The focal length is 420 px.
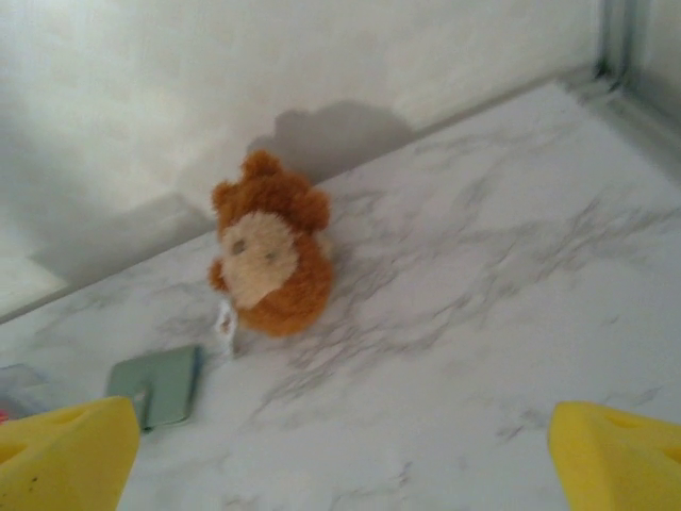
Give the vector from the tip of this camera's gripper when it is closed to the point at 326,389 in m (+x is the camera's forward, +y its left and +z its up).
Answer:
(0.249, 0.012, -0.070)

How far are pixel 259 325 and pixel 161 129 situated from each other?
255 millimetres

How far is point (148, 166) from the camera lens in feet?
1.606

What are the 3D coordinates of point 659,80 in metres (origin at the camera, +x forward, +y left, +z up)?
(0.419, -0.322, 0.180)

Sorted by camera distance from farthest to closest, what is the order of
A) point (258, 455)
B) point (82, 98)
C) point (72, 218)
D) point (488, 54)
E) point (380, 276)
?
point (72, 218), point (488, 54), point (82, 98), point (380, 276), point (258, 455)

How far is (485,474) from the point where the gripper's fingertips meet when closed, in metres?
0.215

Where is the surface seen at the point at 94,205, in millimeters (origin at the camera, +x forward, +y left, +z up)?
(519, 307, 66)

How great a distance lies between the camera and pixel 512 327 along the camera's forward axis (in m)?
0.313

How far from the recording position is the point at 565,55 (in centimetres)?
46.4

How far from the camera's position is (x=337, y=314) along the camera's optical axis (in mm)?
384

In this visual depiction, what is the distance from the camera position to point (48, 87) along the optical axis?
409 mm

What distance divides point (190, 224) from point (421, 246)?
32.5cm

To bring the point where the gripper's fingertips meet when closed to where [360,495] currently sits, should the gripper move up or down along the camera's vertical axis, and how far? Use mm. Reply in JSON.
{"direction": "down", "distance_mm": 124}

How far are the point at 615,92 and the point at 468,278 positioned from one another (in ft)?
0.906

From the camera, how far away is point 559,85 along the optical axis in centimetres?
45.9

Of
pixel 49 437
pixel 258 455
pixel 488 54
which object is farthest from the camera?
pixel 488 54

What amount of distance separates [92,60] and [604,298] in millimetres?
490

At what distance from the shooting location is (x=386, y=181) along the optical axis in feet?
1.556

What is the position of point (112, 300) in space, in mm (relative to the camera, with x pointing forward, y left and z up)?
(542, 297, -54)

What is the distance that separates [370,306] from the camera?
1.234 ft

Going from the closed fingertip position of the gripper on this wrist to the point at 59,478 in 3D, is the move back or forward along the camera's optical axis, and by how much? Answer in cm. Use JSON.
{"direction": "back", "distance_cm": 2.3}

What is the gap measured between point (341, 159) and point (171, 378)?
0.312 m

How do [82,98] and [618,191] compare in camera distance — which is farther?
[82,98]

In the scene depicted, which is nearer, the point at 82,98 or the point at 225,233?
the point at 225,233

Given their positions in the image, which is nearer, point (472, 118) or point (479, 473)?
point (479, 473)

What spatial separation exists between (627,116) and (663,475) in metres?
0.450

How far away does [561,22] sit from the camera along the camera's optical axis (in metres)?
0.437
